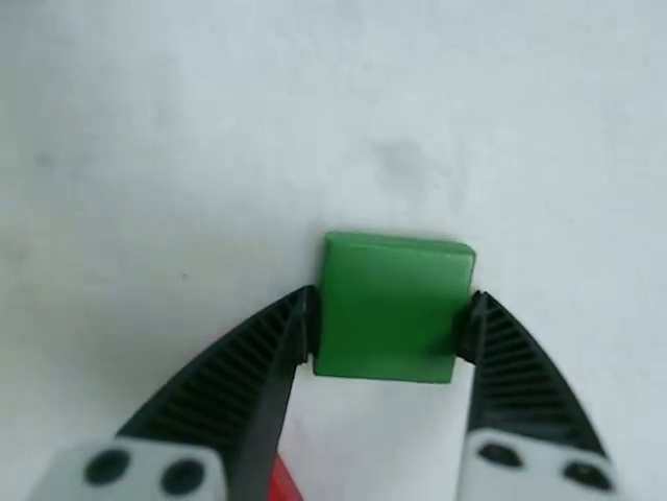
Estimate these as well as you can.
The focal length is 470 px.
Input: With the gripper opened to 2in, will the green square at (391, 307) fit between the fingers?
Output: Yes
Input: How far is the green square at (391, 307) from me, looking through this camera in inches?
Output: 4.3in
